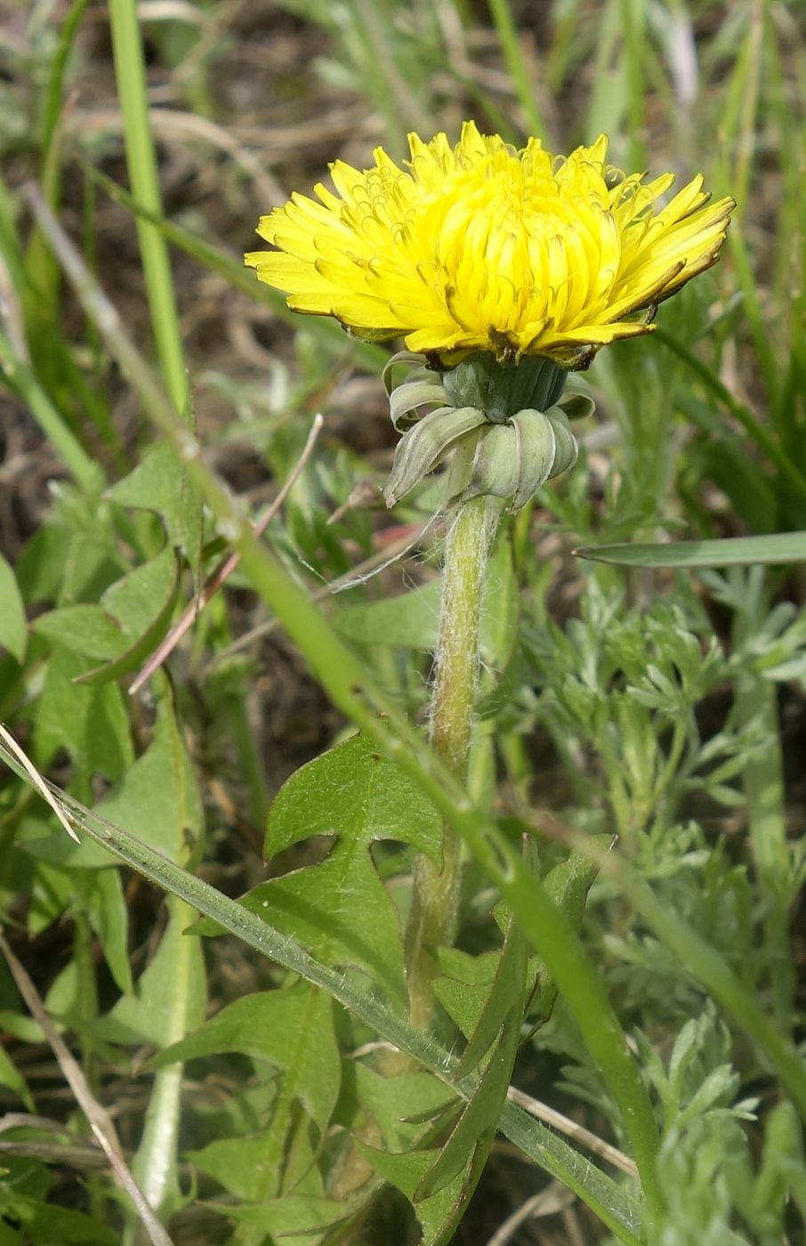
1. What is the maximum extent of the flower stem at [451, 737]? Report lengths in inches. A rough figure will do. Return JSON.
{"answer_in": 2}
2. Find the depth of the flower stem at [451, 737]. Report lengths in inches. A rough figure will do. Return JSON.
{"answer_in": 6}
